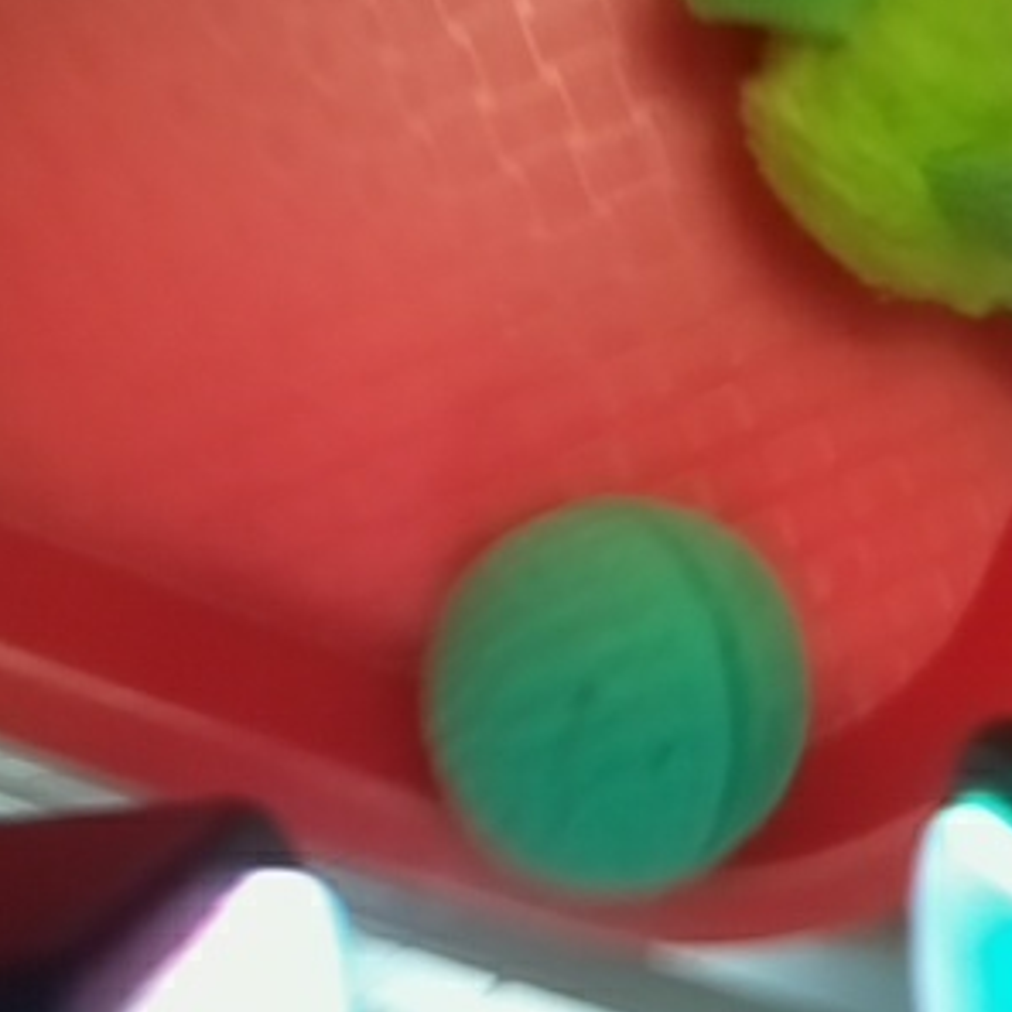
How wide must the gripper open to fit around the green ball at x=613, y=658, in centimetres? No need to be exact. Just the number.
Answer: 4
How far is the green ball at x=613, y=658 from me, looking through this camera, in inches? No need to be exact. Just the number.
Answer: 4
